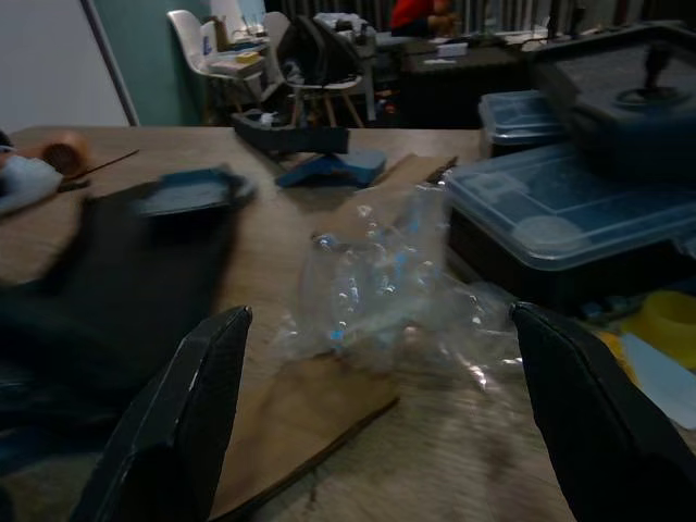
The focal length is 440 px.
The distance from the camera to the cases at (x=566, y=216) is 6.9 inches.
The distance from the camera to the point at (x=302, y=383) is 7.0 inches.
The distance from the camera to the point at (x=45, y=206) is 15.3 inches.
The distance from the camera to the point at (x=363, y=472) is 5.6 inches.
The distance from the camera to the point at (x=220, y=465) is 3.2 inches.
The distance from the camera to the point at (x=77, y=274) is 11.0 inches.
